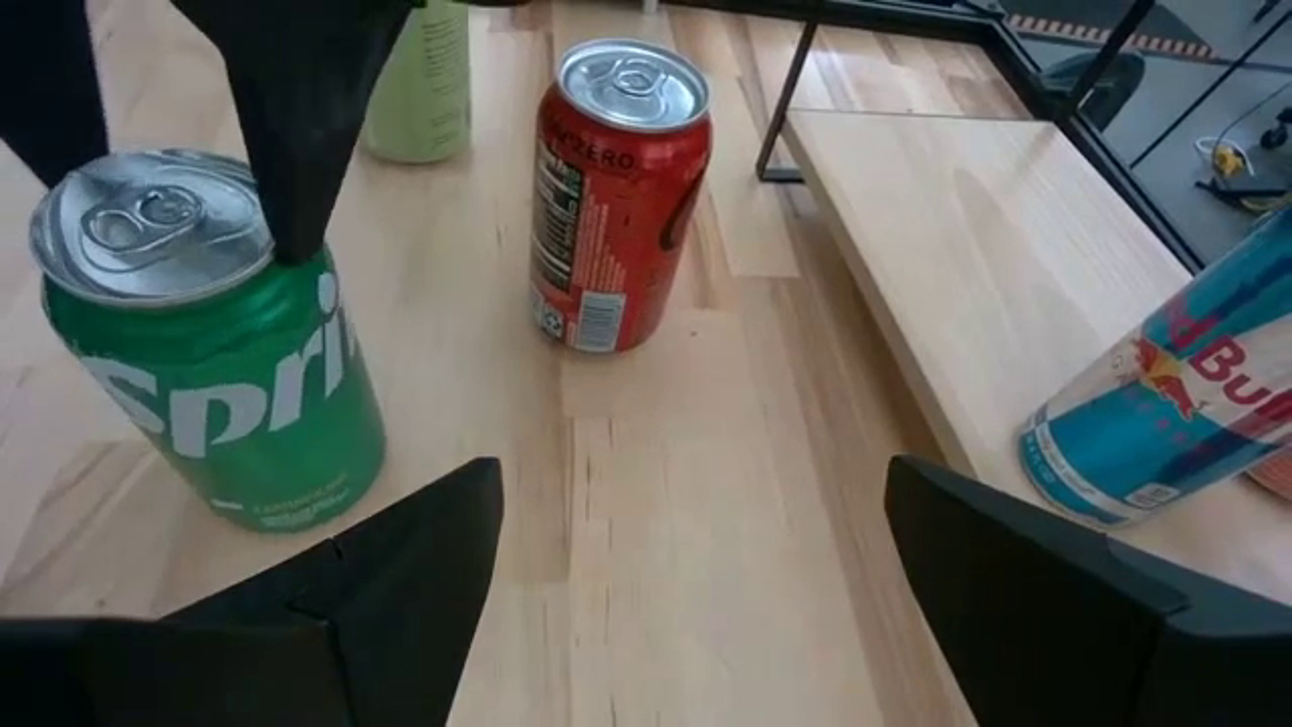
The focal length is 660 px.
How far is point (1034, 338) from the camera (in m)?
0.30
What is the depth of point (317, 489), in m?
0.22
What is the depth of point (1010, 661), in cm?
7.7
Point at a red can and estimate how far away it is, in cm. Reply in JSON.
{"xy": [618, 196], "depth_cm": 22.7}
